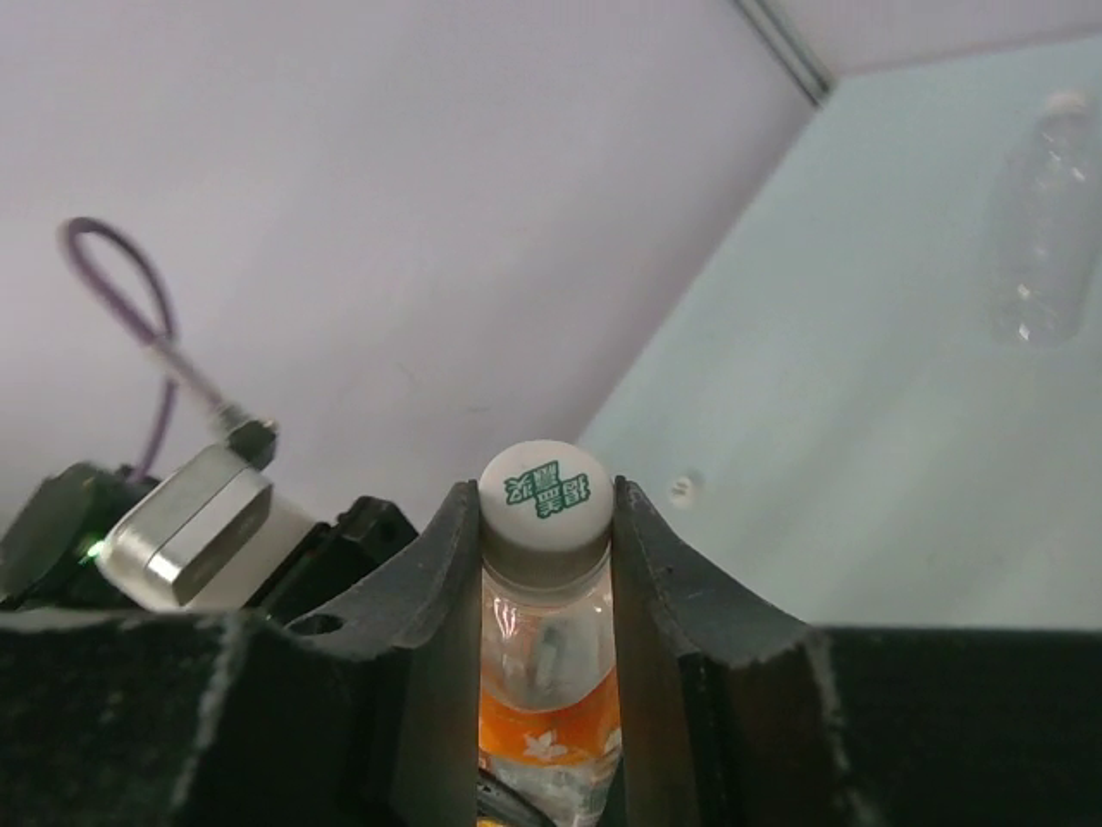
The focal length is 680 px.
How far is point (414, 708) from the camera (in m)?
0.061
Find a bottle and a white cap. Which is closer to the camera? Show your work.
Bottle: pixel (1046, 211), depth ≈ 52.2 cm
White cap: pixel (544, 491), depth ≈ 13.4 cm
Compare the depths: 13.4 < 52.2
Closer: white cap
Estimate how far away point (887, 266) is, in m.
0.621
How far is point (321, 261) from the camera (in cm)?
75.2
